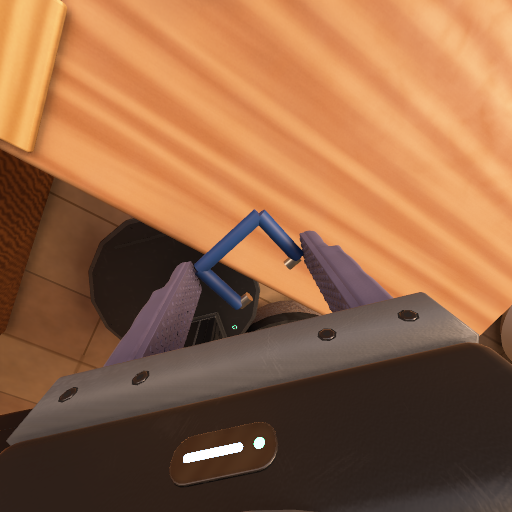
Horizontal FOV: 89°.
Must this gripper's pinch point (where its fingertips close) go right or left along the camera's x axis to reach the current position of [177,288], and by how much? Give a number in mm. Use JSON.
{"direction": "left", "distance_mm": 39}

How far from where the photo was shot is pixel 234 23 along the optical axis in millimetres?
208

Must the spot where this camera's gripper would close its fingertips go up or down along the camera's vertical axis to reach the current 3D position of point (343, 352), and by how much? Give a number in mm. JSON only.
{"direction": "down", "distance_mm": 18}

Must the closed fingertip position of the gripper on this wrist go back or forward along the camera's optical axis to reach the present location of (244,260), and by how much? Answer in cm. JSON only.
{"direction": "forward", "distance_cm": 9.6}

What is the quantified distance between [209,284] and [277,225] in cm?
6.2

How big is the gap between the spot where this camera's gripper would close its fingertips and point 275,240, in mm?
27

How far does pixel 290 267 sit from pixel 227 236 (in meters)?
0.048

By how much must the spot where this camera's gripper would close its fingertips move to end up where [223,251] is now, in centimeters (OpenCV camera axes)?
(-1.6, -0.7, -1.3)

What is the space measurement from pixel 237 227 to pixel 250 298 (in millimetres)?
54

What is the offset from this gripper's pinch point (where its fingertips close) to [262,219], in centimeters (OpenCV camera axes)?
(0.9, -2.8, -2.0)

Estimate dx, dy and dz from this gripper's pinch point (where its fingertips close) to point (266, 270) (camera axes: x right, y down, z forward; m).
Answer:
(0.017, 0.011, 0.101)

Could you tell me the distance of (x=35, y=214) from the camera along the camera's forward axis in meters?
0.988

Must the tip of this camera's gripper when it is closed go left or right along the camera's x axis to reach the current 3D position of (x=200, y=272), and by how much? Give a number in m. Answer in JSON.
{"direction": "left", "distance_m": 0.033}

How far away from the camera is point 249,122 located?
0.767 ft

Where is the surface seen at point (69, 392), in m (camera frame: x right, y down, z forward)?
(-0.051, 0.037, 0.071)

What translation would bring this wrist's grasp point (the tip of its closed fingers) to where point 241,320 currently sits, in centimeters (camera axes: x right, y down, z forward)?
(-4.8, 23.3, 77.1)

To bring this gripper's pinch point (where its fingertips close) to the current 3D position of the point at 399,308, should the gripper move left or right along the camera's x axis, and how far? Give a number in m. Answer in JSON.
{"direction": "right", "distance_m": 0.043}

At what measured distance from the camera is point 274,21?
20.9 centimetres

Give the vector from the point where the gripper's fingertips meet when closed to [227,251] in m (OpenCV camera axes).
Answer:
(-0.014, -0.007, -0.012)

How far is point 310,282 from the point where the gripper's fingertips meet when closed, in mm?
129
